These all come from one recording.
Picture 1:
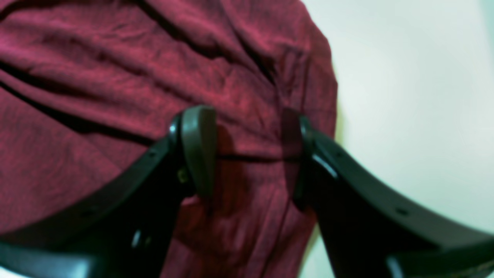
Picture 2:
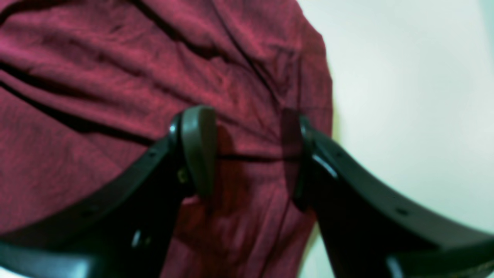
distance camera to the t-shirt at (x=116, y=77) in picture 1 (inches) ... 5.0
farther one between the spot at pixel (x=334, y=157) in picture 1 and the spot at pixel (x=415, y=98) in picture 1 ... spot at pixel (x=415, y=98) in picture 1
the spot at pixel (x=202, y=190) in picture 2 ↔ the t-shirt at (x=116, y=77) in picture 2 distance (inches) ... 3.5
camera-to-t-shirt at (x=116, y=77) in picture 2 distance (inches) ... 5.0
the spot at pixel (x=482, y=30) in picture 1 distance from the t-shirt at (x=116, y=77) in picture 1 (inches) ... 9.8
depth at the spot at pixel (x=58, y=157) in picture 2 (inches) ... 4.6
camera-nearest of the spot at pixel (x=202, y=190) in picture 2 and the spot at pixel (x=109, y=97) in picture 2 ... spot at pixel (x=202, y=190) in picture 2
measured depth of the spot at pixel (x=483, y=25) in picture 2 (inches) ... 5.8
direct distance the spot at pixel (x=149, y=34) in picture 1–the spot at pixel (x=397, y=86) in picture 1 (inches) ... 6.6
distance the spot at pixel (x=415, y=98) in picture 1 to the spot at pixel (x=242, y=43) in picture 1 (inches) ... 4.8
